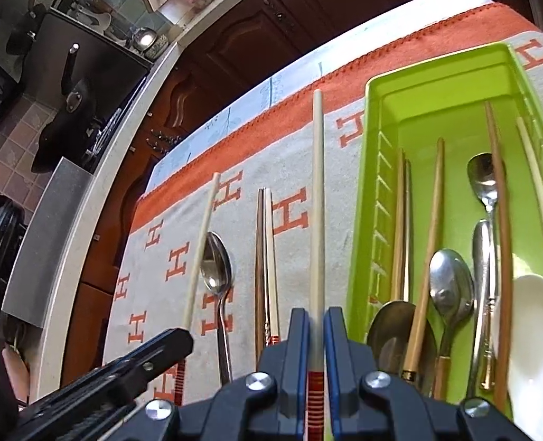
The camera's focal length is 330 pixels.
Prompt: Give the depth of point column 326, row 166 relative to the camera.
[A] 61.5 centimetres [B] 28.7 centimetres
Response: [B]

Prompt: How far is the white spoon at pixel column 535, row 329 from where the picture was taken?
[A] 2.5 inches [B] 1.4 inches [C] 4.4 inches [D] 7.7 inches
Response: [C]

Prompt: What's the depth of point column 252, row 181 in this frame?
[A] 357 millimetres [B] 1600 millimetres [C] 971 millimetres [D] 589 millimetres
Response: [A]

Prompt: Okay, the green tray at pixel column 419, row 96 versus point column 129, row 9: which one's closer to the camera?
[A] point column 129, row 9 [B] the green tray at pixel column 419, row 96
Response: [B]

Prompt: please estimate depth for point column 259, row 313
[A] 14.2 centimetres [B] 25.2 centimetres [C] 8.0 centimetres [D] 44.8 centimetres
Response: [B]

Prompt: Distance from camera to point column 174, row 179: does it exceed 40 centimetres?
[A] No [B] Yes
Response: [B]

